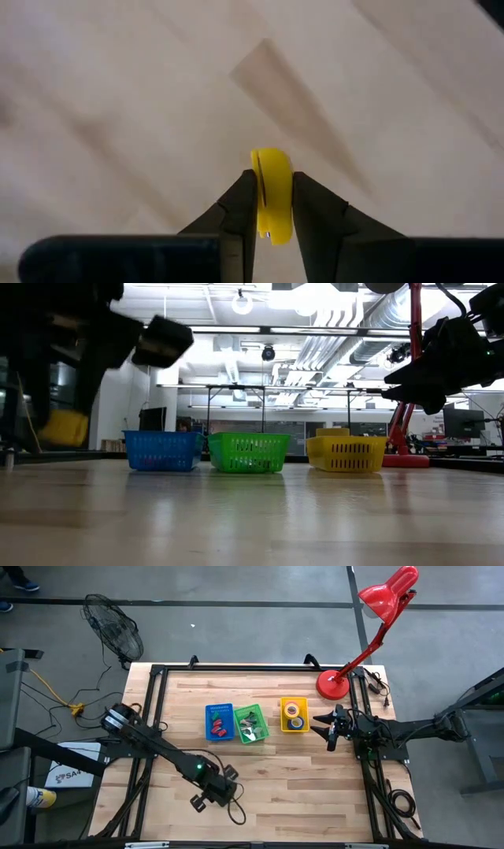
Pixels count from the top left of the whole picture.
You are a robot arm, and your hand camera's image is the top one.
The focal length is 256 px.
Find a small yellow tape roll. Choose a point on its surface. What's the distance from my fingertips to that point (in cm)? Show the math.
Where the fingertips would meet: at (277, 188), depth ~ 11.0 cm
Small yellow tape roll: at (273, 177), depth ~ 10.1 cm
Ahead = object depth - fingertip depth = 10.1 - 11.0 = -0.9 cm
Right of the fingertips ~ -0.2 cm
Down from the fingertips ~ -0.6 cm
Total distance = sqrt(ahead**2 + right**2 + down**2) = sqrt((-0.9)**2 + (-0.2)**2 + (-0.6)**2) = 1.1 cm
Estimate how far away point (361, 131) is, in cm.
15.4
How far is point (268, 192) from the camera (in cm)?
10.0
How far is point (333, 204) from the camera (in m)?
0.075
